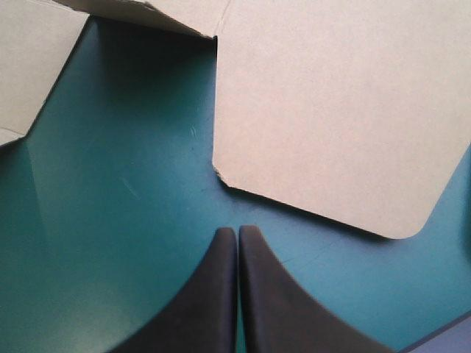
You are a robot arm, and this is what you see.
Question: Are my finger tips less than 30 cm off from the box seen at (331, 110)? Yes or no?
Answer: Yes

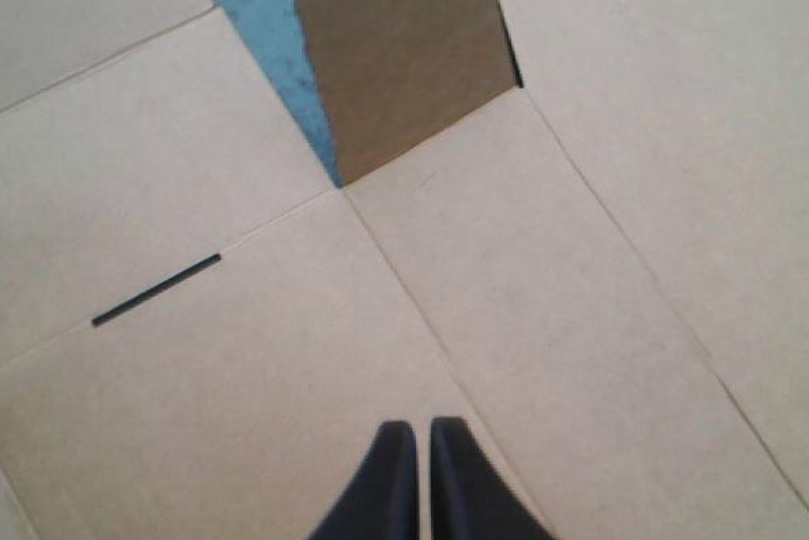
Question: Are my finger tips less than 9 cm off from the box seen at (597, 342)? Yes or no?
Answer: No

